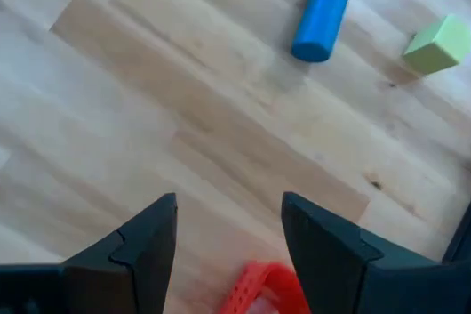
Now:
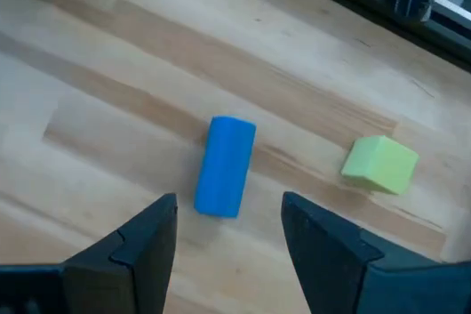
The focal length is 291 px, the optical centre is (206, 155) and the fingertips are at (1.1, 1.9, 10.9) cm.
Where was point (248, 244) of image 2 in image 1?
[327, 98]
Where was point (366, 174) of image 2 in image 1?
[434, 41]
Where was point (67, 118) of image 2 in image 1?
out of view
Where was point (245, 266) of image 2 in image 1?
[322, 116]
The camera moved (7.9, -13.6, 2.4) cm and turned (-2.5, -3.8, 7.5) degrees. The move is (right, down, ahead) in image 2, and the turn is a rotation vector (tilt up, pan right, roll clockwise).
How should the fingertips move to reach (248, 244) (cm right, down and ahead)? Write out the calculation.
In image 1: (327, 98)
Lens distortion: small
Corrected for the turn = (327, 98) rotated by (2.5, 3.8, -7.5) degrees = (342, 65)
Shift in y = 65 - 244 = -179 px
Pixels from centre = 65 - 155 = -90 px
Depth = (focal length * move down - pixels from centre * move ahead) / shift = (291 * (-13.6) - (-90) * 2.4) / (-179) = (-3957.6 - (-216)) / (-179) = -3741.6 / (-179) = 20.9 cm
Right of the camera = (x - centre x) * depth / focal length = (248 - 206) * 20.9 / 291 = 3.0 cm
Down from the camera = (y - centre y) * depth / focal length = (244 - 155) * 20.9 / 291 = 6.4 cm
Offset = (right, down, depth) - fingertips = (3.0, 6.4, 20.9) - (1.1, 1.9, 10.9) = (1.9, 4.5, 10.0) cm
Would closing now pinch that exact spot? no
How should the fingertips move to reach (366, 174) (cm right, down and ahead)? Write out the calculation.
In image 1: (434, 41)
Lens distortion: small
Corrected for the turn = (434, 41) rotated by (2.5, 3.8, -7.5) degrees = (453, -13)
Shift in y = -13 - 174 = -187 px
Pixels from centre = -13 - 155 = -168 px
Depth = (focal length * move down - pixels from centre * move ahead) / shift = (291 * (-13.6) - (-168) * 2.4) / (-187) = (-3957.6 - (-403.2)) / (-187) = -3554.4 / (-187) = 19.0 cm
Right of the camera ≈ 10.6 cm
Down from the camera ≈ 1.3 cm
Offset = (right, down, depth) - fingertips = (10.6, 1.3, 19.0) - (1.1, 1.9, 10.9) = (9.5, -0.6, 8.1) cm
Would closing now pinch that exact spot? no
